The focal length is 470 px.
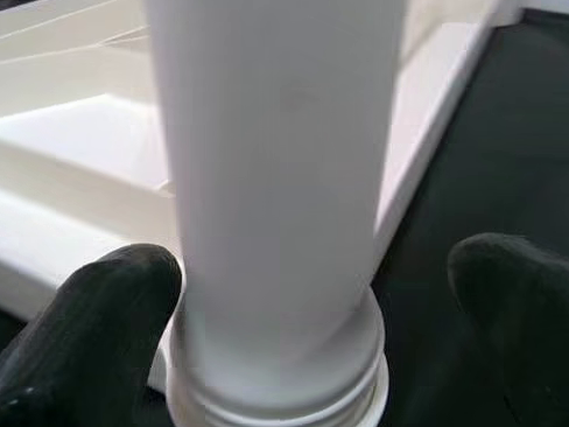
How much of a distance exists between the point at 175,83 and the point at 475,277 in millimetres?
65

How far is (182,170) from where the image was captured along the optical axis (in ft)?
0.243

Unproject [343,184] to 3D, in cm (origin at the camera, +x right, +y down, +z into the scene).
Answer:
(0.9, -0.4, 7.1)

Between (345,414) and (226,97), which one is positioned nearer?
(226,97)

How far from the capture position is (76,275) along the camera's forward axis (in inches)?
2.83

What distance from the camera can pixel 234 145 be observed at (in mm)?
65

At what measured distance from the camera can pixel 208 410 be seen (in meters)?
0.088

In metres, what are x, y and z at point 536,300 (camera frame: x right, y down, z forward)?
(0.039, 0.014, 0.073)

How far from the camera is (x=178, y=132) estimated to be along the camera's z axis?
0.070 m

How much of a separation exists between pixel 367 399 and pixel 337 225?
4.2 centimetres

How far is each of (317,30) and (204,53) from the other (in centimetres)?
1.5

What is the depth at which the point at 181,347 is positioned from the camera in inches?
3.62

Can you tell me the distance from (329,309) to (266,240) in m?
0.019

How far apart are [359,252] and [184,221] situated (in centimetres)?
3.1

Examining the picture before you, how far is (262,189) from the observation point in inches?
2.68

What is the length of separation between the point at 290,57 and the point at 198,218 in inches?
1.18

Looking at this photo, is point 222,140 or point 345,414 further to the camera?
point 345,414

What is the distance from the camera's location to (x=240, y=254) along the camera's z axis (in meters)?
0.076

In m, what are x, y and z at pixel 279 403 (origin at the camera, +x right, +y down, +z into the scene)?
(-0.001, 0.034, 0.084)

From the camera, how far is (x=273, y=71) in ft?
0.197
